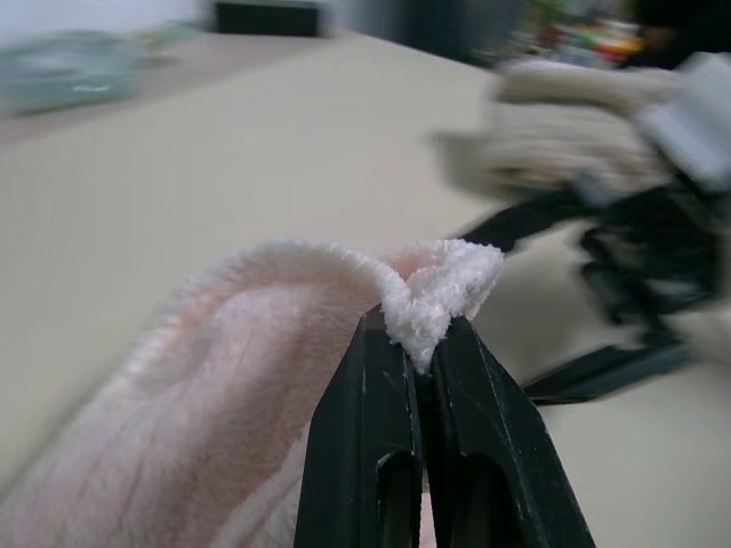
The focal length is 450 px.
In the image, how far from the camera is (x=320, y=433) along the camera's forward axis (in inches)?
2.44

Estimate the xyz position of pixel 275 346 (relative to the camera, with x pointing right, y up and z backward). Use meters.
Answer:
(-0.023, -0.018, -0.117)

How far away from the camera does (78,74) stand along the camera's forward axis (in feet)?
1.38

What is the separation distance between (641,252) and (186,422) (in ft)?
0.57

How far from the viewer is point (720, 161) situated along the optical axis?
13.2 cm

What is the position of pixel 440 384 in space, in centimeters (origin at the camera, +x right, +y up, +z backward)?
(1.1, -1.6, -6.8)

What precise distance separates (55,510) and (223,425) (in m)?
0.05

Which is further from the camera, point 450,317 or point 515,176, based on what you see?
point 515,176

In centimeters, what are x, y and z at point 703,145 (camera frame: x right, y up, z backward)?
(10.2, 4.0, -13.5)

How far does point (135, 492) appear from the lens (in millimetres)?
110

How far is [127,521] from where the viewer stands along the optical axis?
0.352 feet

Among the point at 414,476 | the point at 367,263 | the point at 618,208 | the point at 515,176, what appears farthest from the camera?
the point at 515,176

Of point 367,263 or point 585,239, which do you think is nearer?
point 367,263

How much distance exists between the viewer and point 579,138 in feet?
1.10

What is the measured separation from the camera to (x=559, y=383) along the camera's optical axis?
0.17 meters

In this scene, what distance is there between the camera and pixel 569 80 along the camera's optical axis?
363 millimetres

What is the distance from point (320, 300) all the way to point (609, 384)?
11.8cm

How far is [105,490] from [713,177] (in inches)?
7.47

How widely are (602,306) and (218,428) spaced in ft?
0.53

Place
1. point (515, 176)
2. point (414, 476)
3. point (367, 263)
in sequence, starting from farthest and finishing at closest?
point (515, 176) → point (367, 263) → point (414, 476)

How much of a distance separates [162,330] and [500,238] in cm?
14.6

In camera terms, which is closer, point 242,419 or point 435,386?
point 435,386

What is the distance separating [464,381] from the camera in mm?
68
